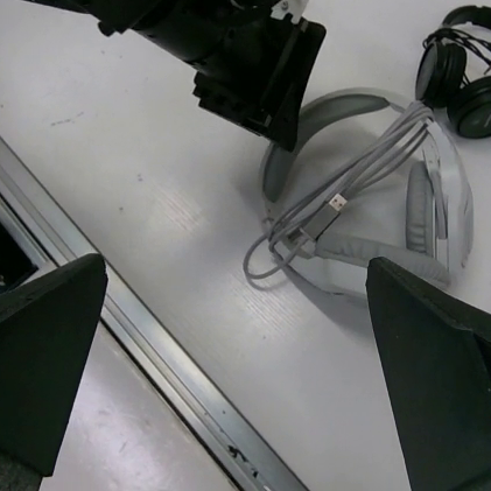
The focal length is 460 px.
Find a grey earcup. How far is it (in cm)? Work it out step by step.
Position in the image: (346, 248)
Edge pixels: (317, 241), (449, 274)
Size in pixels = √((449 - 317)² + (274 - 241)²) = 136 px
True size ≈ 11.1 cm
Distance = focal length × true size / size in pixels = 460 × 11.1 / 136 = 37.5 cm
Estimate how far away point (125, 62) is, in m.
0.566
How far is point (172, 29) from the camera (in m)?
0.280
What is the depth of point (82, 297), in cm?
13.1
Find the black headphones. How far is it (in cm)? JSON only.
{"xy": [483, 106], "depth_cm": 44.6}
